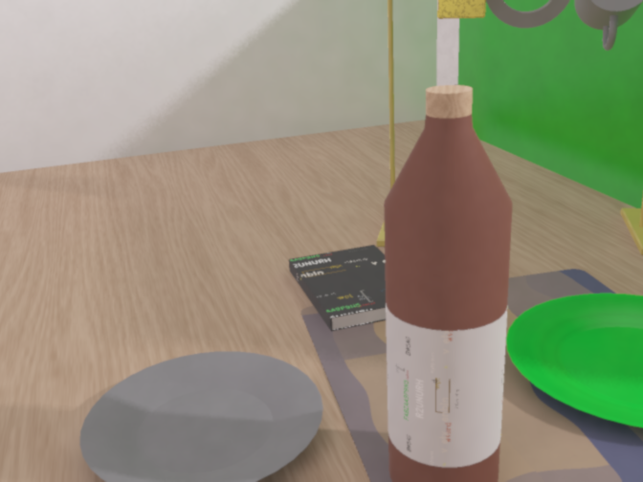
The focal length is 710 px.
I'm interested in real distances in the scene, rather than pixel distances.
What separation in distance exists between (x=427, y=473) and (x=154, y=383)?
30.0 centimetres

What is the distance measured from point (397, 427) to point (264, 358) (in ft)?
0.721

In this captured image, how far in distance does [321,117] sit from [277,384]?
1.096 meters

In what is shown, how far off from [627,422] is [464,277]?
0.246 meters

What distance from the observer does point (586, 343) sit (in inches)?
29.58

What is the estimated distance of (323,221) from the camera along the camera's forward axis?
114.8cm

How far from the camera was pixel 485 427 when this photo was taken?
1.726 feet

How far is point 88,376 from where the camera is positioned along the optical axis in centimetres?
75.0

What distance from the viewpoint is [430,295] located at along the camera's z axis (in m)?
0.481

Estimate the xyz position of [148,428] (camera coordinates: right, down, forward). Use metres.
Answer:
(-0.159, 0.173, 0.653)

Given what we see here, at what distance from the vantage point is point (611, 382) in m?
0.685

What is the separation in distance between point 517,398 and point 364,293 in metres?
0.242

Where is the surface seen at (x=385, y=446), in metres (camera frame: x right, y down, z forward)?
(0.055, 0.178, 0.619)

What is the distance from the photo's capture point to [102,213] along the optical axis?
1240 mm

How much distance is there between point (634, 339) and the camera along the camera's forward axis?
29.74 inches

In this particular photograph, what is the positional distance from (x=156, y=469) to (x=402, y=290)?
0.272 metres

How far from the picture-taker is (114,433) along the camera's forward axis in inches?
25.12

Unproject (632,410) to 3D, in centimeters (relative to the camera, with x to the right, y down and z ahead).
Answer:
(27.4, 14.9, 63.1)
